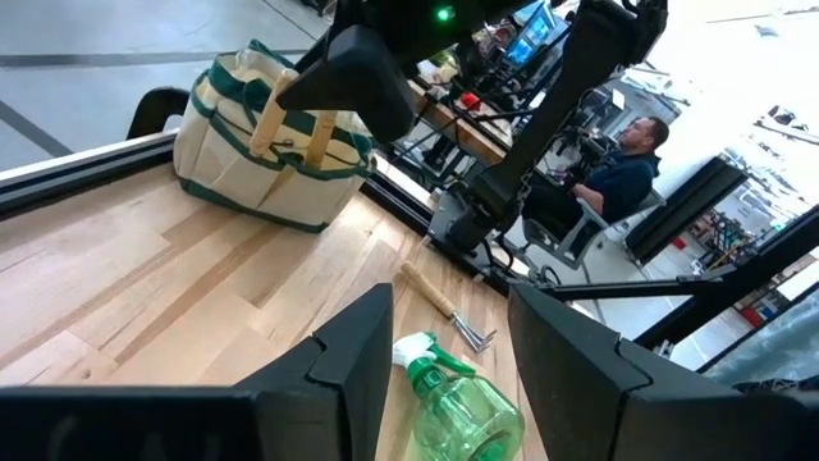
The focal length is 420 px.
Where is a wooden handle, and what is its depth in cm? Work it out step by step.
Location: (442, 302)
Edge pixels: (402, 264), (453, 314)
Span in pixels = √((453 - 402)² + (314 - 264)²) = 71 px
Real span ≈ 9.7 cm
Depth = focal length × real span / span in pixels = 420 × 9.7 / 71 = 57.4 cm
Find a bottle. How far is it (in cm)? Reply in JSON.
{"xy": [467, 429], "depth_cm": 33.0}
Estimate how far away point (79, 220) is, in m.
0.344
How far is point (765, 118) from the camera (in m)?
4.548
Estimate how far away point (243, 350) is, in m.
0.347
